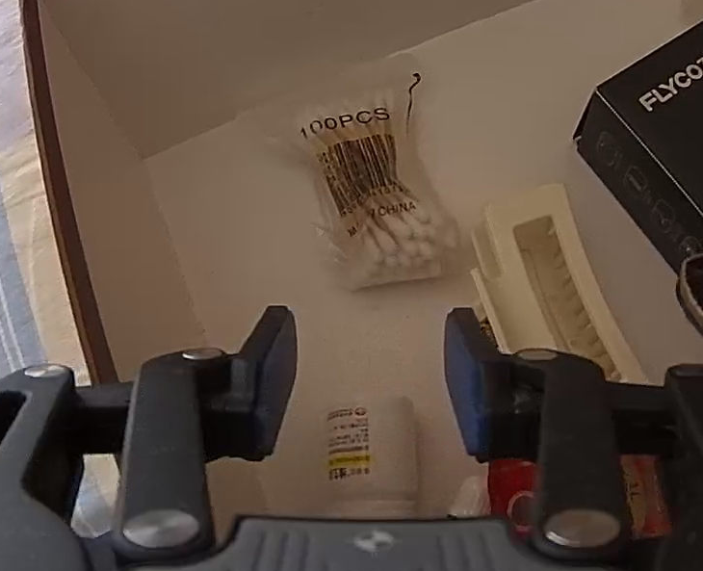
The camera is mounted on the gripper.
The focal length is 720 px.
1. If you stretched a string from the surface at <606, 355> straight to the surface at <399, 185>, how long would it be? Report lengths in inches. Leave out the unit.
3.5
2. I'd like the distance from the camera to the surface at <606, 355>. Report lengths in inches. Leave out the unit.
8.6
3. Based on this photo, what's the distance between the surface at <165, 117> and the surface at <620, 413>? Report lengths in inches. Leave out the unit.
8.8
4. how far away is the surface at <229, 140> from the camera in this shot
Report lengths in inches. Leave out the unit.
11.2
